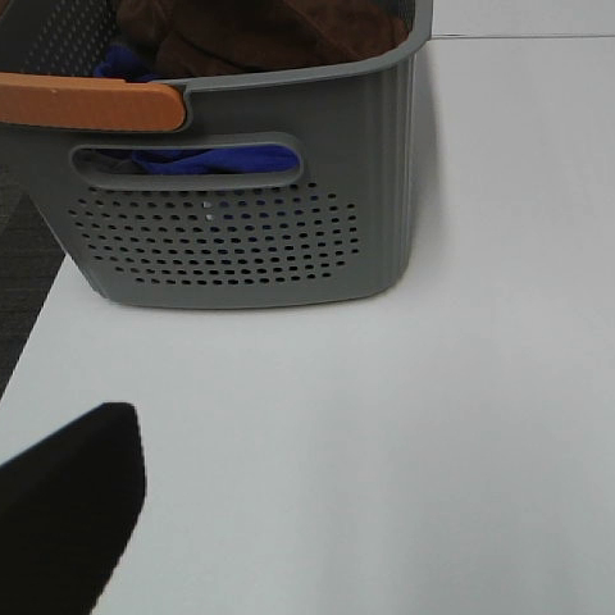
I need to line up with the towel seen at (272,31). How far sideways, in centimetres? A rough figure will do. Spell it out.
nine centimetres left

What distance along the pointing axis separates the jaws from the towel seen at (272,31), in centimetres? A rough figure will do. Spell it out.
forty-one centimetres

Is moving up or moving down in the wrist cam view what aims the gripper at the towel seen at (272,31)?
up

